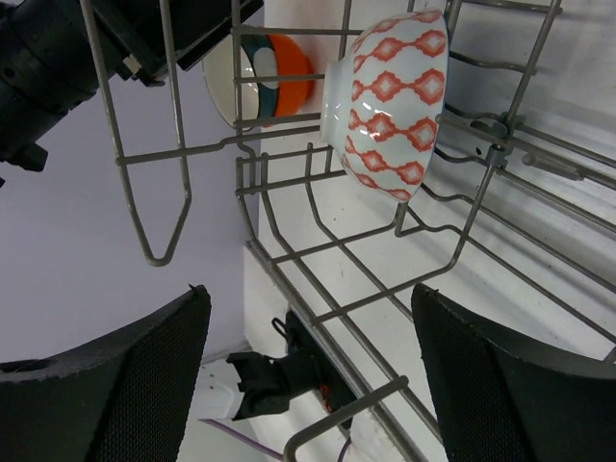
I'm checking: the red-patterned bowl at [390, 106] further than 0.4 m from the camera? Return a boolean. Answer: False
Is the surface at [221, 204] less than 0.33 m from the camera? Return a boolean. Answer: False
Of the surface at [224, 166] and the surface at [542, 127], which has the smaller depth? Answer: The surface at [542, 127].
